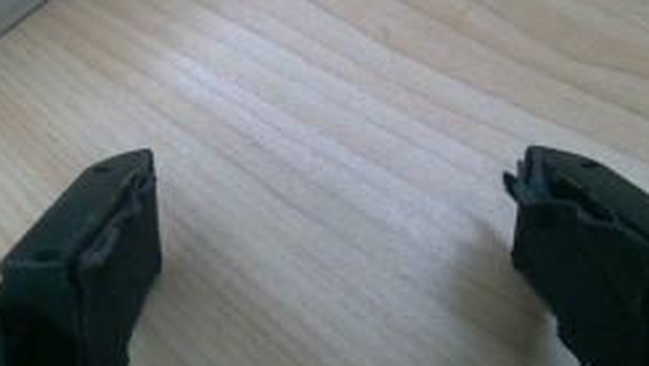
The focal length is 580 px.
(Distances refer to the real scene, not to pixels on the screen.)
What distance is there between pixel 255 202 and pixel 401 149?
0.033 metres

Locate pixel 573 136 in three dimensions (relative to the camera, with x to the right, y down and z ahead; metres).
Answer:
(0.054, -0.010, 0.127)

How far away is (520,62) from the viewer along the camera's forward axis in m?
0.136

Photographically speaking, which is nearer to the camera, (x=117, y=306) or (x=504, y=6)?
(x=117, y=306)

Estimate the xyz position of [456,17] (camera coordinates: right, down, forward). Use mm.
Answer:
(32, -41, 141)

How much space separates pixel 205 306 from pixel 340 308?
25 mm

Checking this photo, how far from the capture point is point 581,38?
0.140m

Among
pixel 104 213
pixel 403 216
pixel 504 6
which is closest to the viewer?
pixel 104 213

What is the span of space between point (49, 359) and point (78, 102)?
75 mm

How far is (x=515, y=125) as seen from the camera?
127 millimetres

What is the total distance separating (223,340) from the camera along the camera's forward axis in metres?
0.103

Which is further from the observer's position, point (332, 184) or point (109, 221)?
point (332, 184)

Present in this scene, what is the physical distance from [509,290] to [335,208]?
3.6cm

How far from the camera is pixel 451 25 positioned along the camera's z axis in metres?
0.140

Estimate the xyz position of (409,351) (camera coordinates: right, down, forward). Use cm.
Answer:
(1.4, 2.9, 10.3)

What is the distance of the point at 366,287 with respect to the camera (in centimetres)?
10.8

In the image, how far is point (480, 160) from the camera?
12.3cm

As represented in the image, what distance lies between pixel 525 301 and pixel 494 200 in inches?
0.81

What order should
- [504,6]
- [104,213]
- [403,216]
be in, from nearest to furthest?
[104,213]
[403,216]
[504,6]

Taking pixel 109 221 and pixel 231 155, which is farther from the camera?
pixel 231 155

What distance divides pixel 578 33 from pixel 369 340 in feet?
0.300

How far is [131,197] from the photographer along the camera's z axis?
0.079m

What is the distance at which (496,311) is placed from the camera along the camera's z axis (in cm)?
10.8
